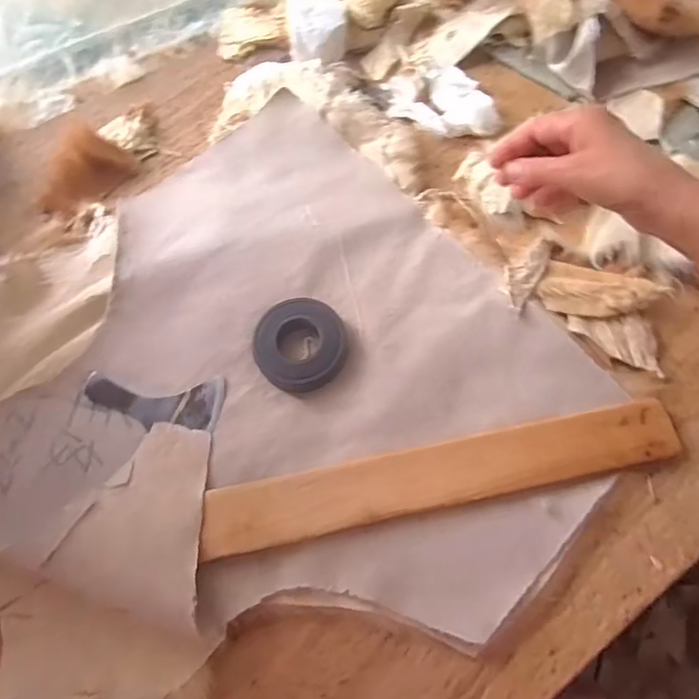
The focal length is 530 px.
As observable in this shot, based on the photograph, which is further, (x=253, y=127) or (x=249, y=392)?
(x=253, y=127)

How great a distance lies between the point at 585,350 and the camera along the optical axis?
49.5cm

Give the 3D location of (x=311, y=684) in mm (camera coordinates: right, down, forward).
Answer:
(-28, 247, 427)

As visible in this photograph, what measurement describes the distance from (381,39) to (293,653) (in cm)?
68.4

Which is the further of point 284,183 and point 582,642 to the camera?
point 284,183

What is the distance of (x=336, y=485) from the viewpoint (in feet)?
1.508

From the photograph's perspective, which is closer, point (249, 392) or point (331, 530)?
point (331, 530)

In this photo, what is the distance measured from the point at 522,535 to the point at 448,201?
338mm

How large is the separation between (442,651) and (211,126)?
23.04 inches

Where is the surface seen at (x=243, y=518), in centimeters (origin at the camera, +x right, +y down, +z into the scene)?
(-8.6, 13.5, 44.9)

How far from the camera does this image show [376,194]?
561 mm

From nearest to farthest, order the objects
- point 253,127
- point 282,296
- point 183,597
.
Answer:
point 183,597, point 282,296, point 253,127

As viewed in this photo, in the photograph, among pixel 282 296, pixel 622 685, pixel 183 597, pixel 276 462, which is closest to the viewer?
pixel 183 597

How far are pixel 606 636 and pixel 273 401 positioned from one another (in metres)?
0.325

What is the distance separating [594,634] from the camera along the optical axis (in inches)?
16.86

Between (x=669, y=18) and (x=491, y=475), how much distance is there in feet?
1.696

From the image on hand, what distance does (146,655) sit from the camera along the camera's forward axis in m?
0.425

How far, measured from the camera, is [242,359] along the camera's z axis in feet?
1.675

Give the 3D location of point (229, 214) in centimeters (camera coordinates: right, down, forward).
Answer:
(-12.9, -14.7, 55.2)

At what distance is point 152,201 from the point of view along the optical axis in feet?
1.820

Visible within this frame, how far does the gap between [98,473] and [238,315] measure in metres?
0.182

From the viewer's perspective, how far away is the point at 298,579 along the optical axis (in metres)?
0.443

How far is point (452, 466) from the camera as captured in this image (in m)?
0.456
